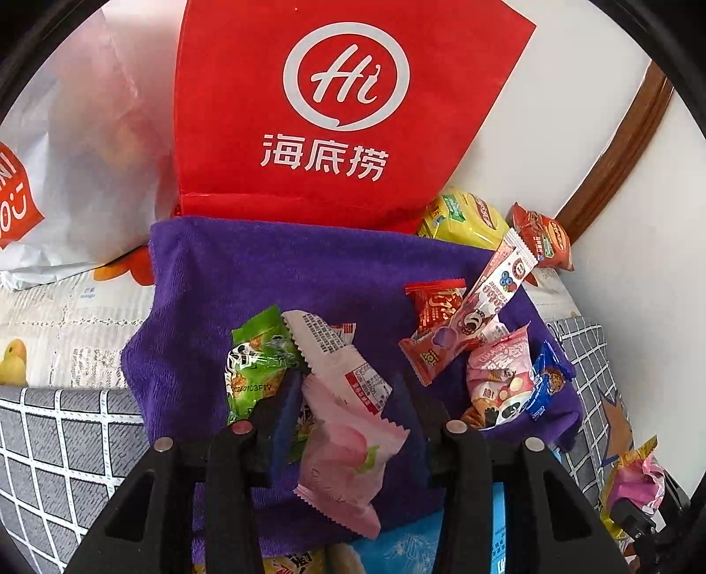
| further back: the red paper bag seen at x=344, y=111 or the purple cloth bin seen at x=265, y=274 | The purple cloth bin. |
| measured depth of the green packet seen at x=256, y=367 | 113 mm. |
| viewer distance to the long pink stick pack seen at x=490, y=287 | 160 mm. |
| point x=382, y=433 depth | 98 mm. |
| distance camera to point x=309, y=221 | 219 mm. |
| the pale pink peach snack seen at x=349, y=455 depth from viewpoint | 92 mm. |
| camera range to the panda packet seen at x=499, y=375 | 157 mm. |
